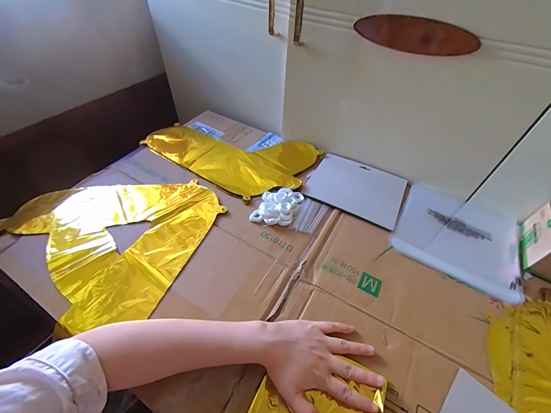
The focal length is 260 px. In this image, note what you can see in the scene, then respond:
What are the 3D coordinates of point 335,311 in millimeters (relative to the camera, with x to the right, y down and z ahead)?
(91, 160, 397)

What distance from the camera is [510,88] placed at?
0.544 metres

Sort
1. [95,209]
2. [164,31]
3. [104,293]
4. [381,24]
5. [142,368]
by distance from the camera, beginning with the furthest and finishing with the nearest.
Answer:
[164,31]
[95,209]
[381,24]
[104,293]
[142,368]

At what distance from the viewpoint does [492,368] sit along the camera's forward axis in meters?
0.355

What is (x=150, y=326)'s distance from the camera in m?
0.315

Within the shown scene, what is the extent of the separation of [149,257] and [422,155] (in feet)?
2.074

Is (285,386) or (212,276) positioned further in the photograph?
(212,276)

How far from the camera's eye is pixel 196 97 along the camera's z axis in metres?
1.125

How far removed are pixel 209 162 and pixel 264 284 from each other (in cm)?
32.7

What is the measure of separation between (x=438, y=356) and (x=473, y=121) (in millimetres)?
507

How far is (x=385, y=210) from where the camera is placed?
1.907ft

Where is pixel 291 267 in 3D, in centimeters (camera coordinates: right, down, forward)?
(2.7, 10.2, 44.2)

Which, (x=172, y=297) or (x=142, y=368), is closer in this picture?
(x=142, y=368)

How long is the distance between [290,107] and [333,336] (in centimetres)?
49.5

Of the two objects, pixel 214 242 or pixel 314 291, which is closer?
pixel 314 291

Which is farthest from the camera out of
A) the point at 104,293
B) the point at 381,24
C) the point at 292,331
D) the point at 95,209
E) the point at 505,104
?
the point at 505,104

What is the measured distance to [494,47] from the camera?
0.531 m

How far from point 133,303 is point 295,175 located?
395 mm

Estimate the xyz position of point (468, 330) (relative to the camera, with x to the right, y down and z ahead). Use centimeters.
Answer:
(28.7, 18.4, 38.9)

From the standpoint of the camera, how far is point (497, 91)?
554mm

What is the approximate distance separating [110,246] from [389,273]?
0.477 m

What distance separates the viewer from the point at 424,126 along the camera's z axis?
618 mm

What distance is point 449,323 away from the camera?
1.296 ft
